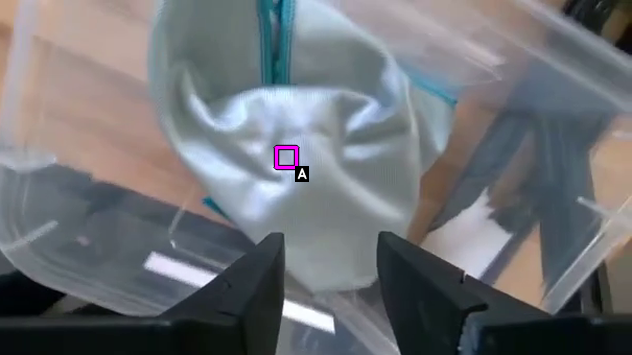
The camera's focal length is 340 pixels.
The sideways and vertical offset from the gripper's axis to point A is 2.1 cm left and 0.5 cm up.
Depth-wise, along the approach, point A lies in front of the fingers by 9.0 cm.
